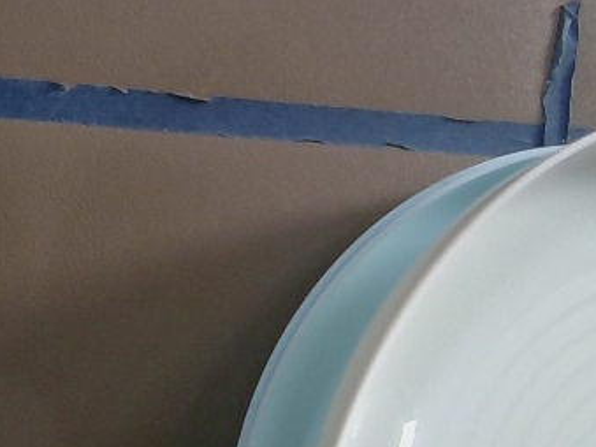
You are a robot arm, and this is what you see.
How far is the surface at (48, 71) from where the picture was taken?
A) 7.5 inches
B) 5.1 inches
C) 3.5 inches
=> A) 7.5 inches
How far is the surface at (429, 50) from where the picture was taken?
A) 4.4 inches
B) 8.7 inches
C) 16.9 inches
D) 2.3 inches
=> B) 8.7 inches
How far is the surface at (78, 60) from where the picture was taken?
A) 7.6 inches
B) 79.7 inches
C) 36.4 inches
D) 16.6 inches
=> A) 7.6 inches
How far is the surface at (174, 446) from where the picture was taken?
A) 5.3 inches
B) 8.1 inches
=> B) 8.1 inches
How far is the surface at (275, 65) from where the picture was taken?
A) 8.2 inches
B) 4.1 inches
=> A) 8.2 inches
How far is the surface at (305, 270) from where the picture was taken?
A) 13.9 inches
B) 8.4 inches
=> B) 8.4 inches
